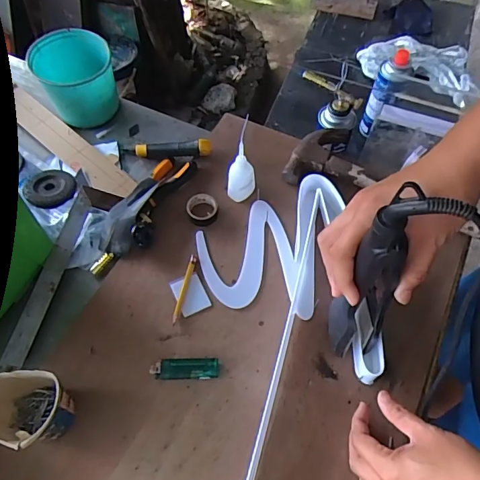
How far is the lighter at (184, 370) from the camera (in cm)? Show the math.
Opposite edges: (149, 370), (219, 369)
Actual span across the view ≈ 8.4 cm
Apparent span = sqrt((219 - 149)^2 + (370 - 369)^2) = 70 px
Focal length ≈ 430 px
Depth = focal length * actual span / apparent span = 430 * 8.4 / 70 = 51.6 cm
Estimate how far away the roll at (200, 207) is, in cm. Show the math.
Opposite edges: (185, 208), (218, 208)
Actual span across the view ≈ 4.8 cm
Apparent span = 218 - 185 = 33 px
Depth = focal length * actual span / apparent span = 430 * 4.8 / 33 = 62.5 cm
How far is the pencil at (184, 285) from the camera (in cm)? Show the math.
Opposite edges: (194, 255), (173, 325)
Actual span across the view ≈ 9.6 cm
Apparent span = sqrt((194 - 173)^2 + (325 - 255)^2) = 73 px
Depth = focal length * actual span / apparent span = 430 * 9.6 / 73 = 56.5 cm
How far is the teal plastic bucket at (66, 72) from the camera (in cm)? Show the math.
Opposite edges: (73, 27), (73, 127)
Actual span across the view ≈ 16.5 cm
Apparent span = 127 - 27 = 100 px
Depth = focal length * actual span / apparent span = 430 * 16.5 / 100 = 71.0 cm
